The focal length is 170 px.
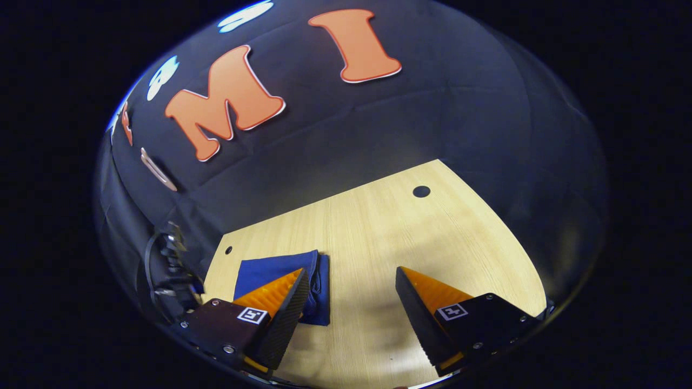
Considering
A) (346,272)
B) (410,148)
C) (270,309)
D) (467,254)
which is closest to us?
(270,309)

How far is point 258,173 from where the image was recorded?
0.434m

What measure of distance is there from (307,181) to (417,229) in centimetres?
34.7

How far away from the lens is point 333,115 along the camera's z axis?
337 millimetres

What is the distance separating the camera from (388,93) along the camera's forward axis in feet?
0.968

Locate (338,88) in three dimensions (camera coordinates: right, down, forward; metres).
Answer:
(-0.019, -0.319, 0.278)

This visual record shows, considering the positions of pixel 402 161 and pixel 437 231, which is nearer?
pixel 437 231

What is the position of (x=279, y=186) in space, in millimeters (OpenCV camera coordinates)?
(-211, -75, 487)

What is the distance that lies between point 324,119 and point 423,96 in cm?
29.0

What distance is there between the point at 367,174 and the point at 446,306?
0.467 metres

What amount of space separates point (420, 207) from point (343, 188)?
0.255 meters

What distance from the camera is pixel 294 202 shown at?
1.782 ft

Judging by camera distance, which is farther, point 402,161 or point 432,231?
point 402,161

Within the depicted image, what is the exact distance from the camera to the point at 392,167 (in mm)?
485

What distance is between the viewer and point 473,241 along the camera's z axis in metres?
0.239

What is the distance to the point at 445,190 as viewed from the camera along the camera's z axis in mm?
370

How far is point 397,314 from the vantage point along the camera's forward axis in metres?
0.204

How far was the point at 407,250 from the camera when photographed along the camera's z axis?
29.8 centimetres

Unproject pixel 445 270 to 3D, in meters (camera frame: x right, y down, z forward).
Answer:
(0.177, 0.129, 0.229)

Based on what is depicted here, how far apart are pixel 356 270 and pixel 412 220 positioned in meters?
0.176

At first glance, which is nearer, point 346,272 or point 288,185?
point 346,272

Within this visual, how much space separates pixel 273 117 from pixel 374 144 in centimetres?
28.5

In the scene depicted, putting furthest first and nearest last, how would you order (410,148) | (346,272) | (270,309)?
(410,148) > (346,272) > (270,309)
